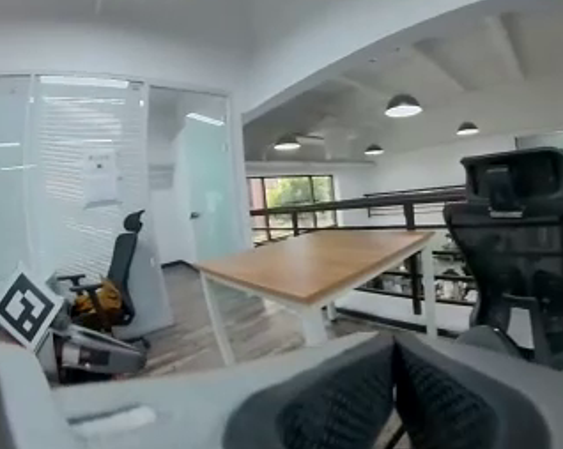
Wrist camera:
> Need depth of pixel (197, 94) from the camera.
approximately 304.3 centimetres
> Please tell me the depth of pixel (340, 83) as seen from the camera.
approximately 514.8 centimetres
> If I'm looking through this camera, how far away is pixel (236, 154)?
approximately 319.9 centimetres
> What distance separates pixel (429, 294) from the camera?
approximately 142.9 centimetres
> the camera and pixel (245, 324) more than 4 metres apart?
no
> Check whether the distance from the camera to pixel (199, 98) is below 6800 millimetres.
yes
